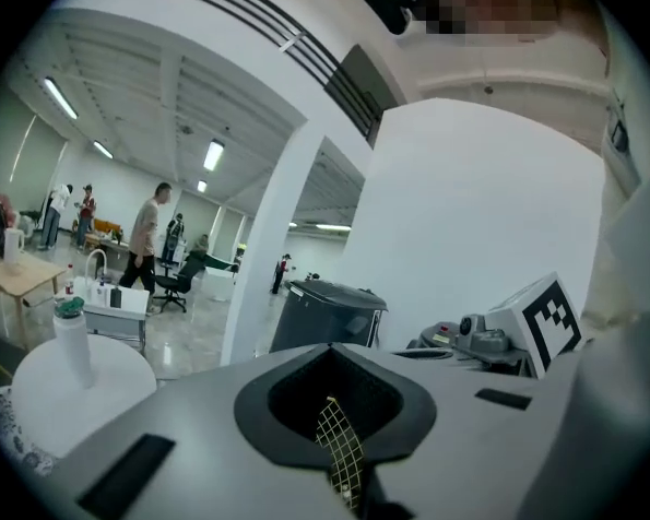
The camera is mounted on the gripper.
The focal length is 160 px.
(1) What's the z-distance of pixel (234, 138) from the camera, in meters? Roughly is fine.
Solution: 1.95
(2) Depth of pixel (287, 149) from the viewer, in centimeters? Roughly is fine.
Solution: 131
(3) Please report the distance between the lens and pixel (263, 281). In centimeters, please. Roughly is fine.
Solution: 124
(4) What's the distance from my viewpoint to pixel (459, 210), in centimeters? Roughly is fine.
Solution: 106
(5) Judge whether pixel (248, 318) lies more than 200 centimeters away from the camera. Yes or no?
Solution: No.
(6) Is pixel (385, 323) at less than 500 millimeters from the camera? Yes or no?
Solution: No.
